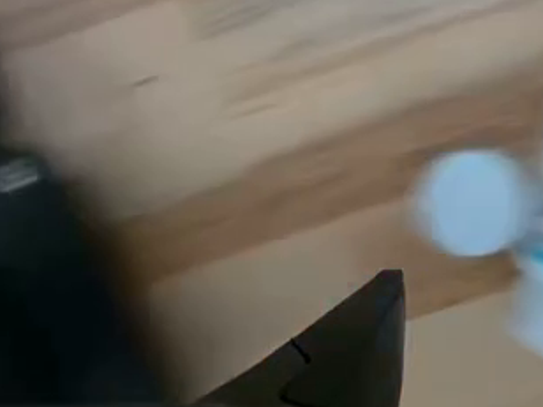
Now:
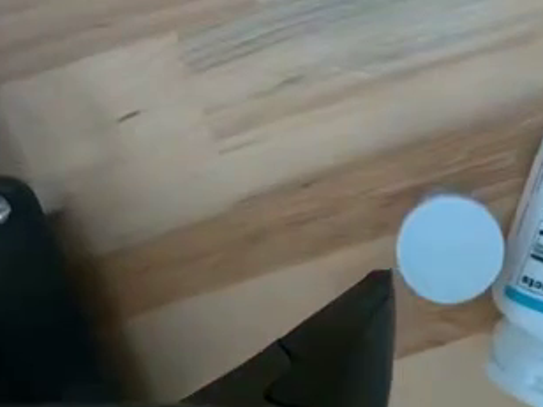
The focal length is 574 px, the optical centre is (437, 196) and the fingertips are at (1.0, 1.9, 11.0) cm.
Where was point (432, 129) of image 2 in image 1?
[448, 88]
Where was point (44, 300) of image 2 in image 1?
[68, 267]
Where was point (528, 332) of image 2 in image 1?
out of view
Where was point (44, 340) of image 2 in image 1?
[71, 307]
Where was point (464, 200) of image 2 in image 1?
[486, 156]
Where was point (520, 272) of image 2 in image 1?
[540, 227]
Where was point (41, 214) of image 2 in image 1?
[57, 184]
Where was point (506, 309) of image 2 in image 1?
[526, 265]
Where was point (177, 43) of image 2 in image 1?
[187, 7]
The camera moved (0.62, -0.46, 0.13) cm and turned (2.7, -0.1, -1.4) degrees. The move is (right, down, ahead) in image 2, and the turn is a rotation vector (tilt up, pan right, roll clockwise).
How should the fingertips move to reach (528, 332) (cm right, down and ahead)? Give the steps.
Match in image 1: out of view, so can't triangulate
Estimated depth ~ 17.3 cm
Right of the camera = (x - centre x) * depth / focal length = (528 - 437) * 17.3 / 574 = 2.7 cm
Down from the camera = (y - centre y) * depth / focal length = (332 - 196) * 17.3 / 574 = 4.1 cm
From the fingertips = (right, down, depth) - fingertips = (2.7, 4.1, 17.3) - (1.0, 1.9, 11.0) = (1.7, 2.2, 6.3) cm
Between the fingers? no
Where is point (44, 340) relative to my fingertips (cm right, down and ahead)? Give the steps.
Match in image 1: (71, 307)
Lens distortion: small
Without the rotation = (71, 307) rotated by (-2.7, 0.1, 1.4) degrees = (66, 326)
Disparity in x = 66 - 44 = 22 px
Pixels from centre = 66 - 437 = -371 px
Depth = (focal length * move right - pixels from centre * move ahead) / disparity = (574 * 0.62 - (-371) * 0.13) / 22 = (355.88 - (-48.23)) / 22 = 404.11 / 22 = 18.4 cm
Right of the camera ~ -12.8 cm
Down from the camera ~ 4.7 cm
From the fingertips = (right, down, depth) - fingertips = (-12.8, 4.7, 18.4) - (1.0, 1.9, 11.0) = (-13.8, 2.8, 7.4) cm
Between the fingers? no
